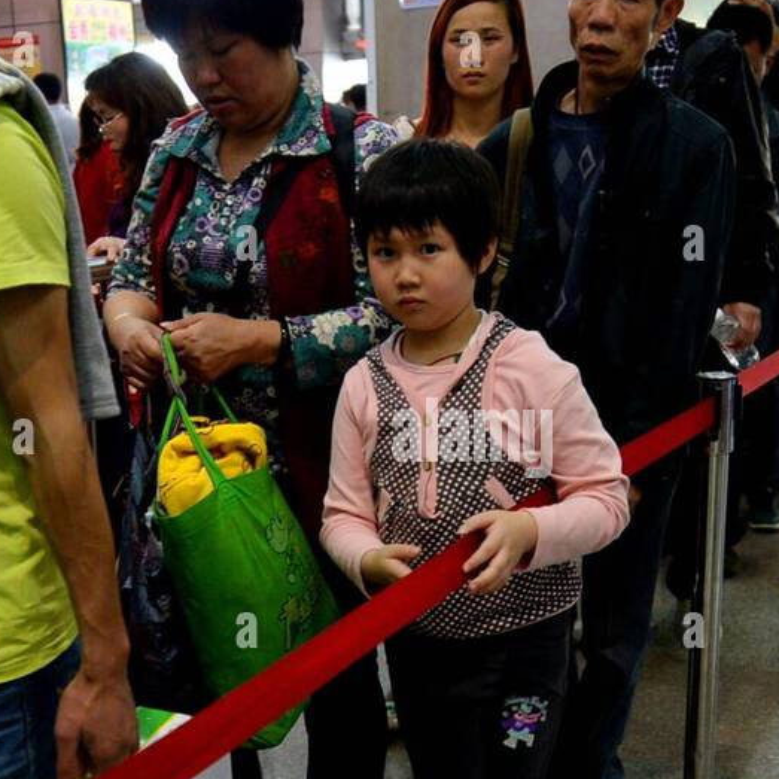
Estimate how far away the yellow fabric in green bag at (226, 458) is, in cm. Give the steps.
Edge pixels: (156, 494), (265, 434)
Real size: about 20.5 cm
Size in pixels = sqrt((265 - 156)^2 + (494 - 434)^2) = 124 px
Focal length: about 1230 px
Distance from the camera = focal length * real size / size in pixels = 1230 * 20.5 / 124 = 203.3 cm
